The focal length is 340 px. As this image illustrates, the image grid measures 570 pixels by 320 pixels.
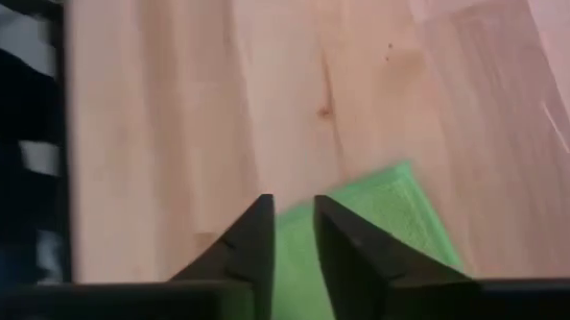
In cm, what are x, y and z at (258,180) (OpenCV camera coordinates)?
(-1.5, 1.1, 18.4)

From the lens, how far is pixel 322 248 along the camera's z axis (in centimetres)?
9.7

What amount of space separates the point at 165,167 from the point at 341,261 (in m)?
0.153

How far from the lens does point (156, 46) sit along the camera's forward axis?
0.715 feet

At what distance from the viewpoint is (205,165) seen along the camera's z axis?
0.196 metres

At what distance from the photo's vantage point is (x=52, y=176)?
9.46 inches

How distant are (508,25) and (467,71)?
2.5 centimetres

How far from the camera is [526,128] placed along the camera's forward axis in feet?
0.470

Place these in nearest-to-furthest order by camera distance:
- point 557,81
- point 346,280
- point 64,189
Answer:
point 346,280, point 557,81, point 64,189

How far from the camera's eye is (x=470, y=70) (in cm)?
15.2

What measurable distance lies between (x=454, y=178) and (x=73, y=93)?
0.833 ft

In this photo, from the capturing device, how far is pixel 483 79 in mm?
150

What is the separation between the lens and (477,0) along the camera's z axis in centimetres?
15.4

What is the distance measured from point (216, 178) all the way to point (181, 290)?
16.0 centimetres

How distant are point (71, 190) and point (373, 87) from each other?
212 mm

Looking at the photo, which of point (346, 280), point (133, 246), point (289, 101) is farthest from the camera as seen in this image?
point (133, 246)

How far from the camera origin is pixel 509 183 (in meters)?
0.144

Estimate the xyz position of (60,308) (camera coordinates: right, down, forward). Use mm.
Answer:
(-24, 16, 35)

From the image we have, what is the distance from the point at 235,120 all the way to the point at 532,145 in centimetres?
14.0

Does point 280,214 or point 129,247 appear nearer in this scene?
point 280,214

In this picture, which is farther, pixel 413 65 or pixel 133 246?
pixel 133 246

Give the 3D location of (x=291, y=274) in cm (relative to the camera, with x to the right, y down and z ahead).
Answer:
(0.3, 5.6, 16.9)

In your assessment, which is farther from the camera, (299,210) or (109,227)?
(109,227)
